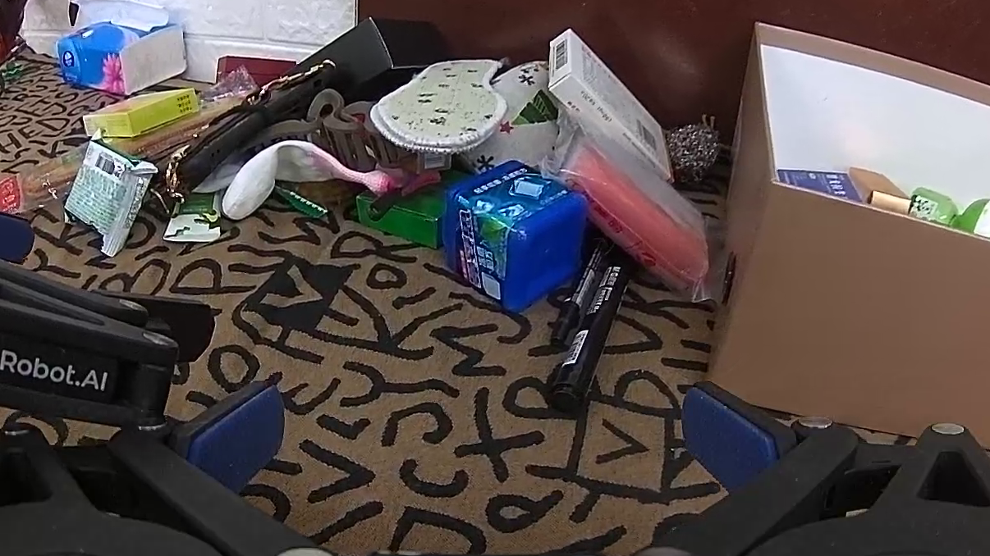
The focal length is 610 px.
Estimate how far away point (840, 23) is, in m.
0.387
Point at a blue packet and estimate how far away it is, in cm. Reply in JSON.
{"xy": [511, 233], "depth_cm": 29.1}
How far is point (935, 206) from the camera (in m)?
0.337
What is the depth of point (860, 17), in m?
0.378
